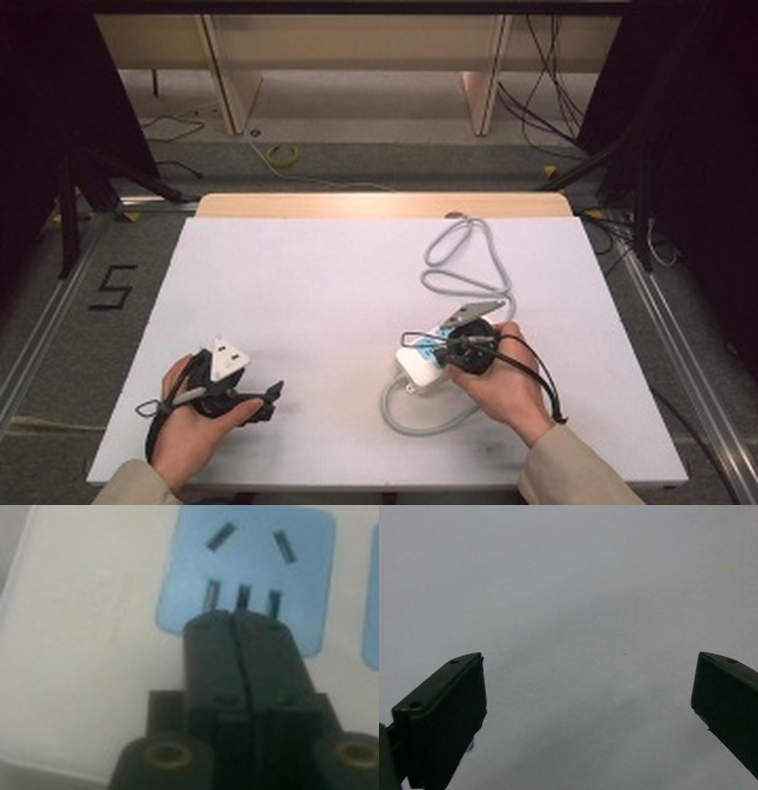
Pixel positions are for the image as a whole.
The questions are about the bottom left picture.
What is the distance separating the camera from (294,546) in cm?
12.4

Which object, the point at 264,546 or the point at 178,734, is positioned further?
the point at 264,546

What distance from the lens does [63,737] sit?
0.113 m

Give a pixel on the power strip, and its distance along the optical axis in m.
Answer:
(73, 632), 0.118 m

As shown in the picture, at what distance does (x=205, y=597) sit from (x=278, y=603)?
0.049 feet

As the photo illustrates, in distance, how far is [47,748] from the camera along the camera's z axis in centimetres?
11.2

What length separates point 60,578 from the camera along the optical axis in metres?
0.122

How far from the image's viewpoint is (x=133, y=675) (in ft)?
0.381

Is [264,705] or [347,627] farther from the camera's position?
[347,627]

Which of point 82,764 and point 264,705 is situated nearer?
point 264,705

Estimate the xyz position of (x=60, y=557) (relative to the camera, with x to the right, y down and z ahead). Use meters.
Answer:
(-0.028, -0.019, 0.123)

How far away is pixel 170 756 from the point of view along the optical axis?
74 millimetres

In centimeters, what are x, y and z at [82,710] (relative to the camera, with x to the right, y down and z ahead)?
(-2.1, 1.2, 11.4)

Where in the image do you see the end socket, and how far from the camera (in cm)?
(256,573), 12.2 cm

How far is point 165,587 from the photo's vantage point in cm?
12.2

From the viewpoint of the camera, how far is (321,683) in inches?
4.55

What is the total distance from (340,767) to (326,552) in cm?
6.5

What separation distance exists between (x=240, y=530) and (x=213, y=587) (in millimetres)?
14
